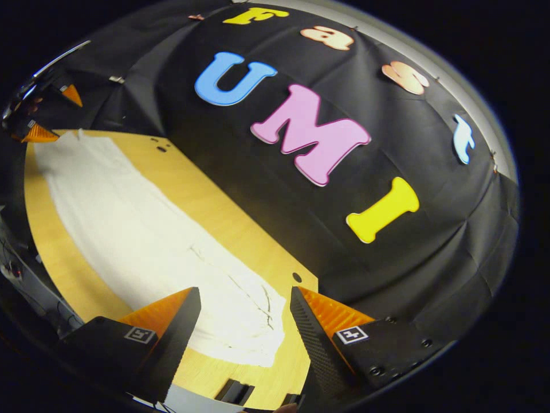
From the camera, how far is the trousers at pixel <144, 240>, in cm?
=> 29.7
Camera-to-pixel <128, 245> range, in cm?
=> 25.8
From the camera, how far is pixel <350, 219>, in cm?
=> 67.0
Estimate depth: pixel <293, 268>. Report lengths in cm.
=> 72.8
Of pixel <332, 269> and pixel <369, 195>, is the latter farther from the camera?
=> No
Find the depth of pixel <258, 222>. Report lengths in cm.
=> 80.3
